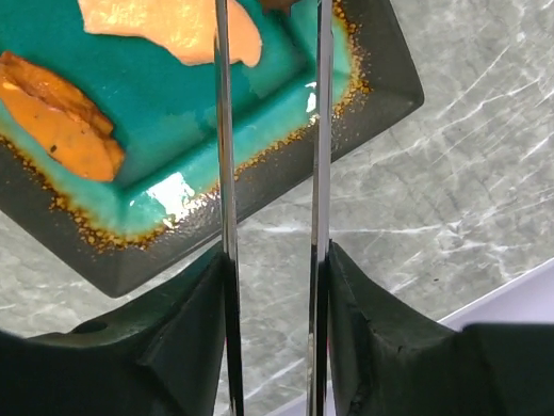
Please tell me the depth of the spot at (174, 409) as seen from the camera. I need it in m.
0.079 m

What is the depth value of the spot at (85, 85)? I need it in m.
0.196 m

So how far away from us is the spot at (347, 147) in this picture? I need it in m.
0.223 m

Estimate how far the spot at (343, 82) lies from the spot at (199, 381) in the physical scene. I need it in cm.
16.2 cm

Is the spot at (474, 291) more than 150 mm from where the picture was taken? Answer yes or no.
yes

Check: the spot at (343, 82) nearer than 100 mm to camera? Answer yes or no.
no

